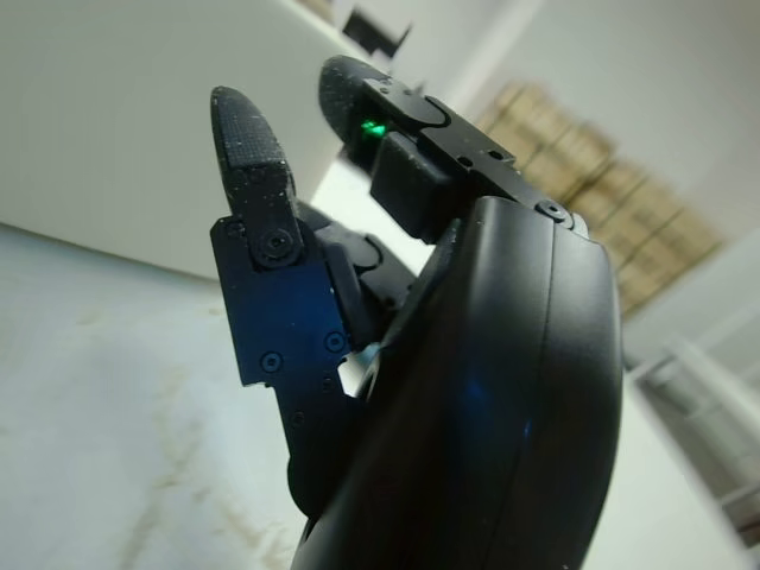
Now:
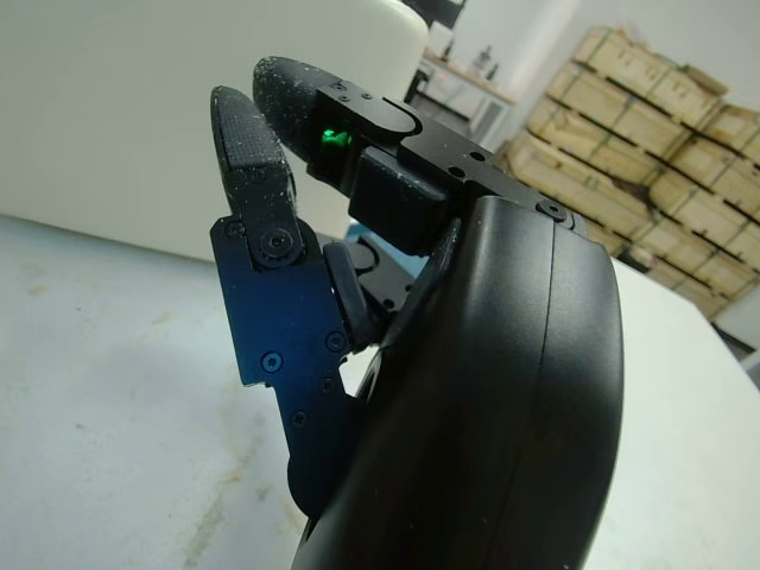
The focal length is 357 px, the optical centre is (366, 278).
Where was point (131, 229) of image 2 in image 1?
[61, 221]
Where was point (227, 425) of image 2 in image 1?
[162, 430]
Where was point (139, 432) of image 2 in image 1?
[67, 436]
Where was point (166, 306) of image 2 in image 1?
[97, 306]
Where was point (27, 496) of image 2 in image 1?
out of view
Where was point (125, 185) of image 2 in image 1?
[62, 175]
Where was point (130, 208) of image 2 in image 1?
[63, 199]
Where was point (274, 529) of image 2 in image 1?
[211, 530]
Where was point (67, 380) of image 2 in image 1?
out of view
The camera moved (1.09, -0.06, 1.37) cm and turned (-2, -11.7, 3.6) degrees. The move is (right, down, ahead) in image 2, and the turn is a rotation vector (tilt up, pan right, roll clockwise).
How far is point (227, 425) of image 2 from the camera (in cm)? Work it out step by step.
In image 1: (162, 430)
Lens distortion: small
Corrected for the turn = (162, 430) rotated by (2, 11.7, -3.6) degrees = (260, 413)
Shift in x = 260 − 227 = 33 px
Pixels from centre = 260 − 366 = -106 px
Depth = (focal length × move right − pixels from centre × move ahead) ÷ shift = (357 × 1.09 − (-106) × 1.37) ÷ 33 = (389.13 − (-145.22)) ÷ 33 = 534.35 ÷ 33 = 16.2 cm
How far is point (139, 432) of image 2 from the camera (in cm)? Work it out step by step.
In image 1: (67, 436)
Lens distortion: small
Corrected for the turn = (67, 436) rotated by (2, 11.7, -3.6) degrees = (185, 416)
Shift in x = 185 − 139 = 46 px
Pixels from centre = 185 − 366 = -181 px
Depth = (focal length × move right − pixels from centre × move ahead) ÷ shift = (357 × 1.09 − (-181) × 1.37) ÷ 46 = (389.13 − (-247.97)) ÷ 46 = 637.1 ÷ 46 = 13.8 cm
